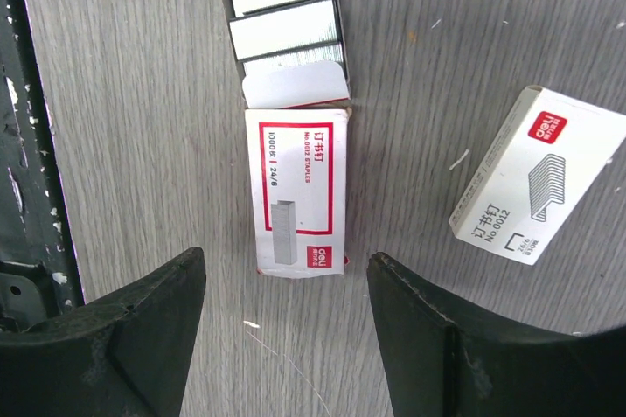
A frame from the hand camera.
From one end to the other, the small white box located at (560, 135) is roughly 2.2 in.
